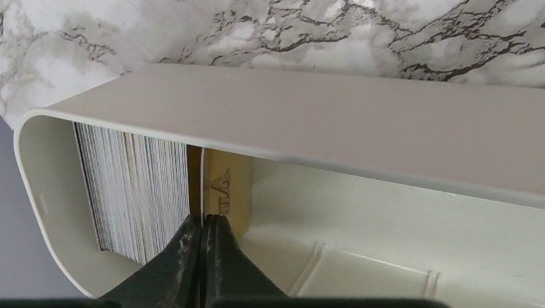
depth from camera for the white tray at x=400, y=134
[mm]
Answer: approximately 126 mm
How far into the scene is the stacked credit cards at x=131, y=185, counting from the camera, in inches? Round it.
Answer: approximately 7 in
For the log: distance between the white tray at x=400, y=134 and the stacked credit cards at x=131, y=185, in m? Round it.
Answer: approximately 0.12 m
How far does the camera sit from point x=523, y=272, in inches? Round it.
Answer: approximately 7 in
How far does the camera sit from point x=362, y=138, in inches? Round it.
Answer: approximately 5 in
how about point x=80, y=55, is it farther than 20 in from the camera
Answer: no
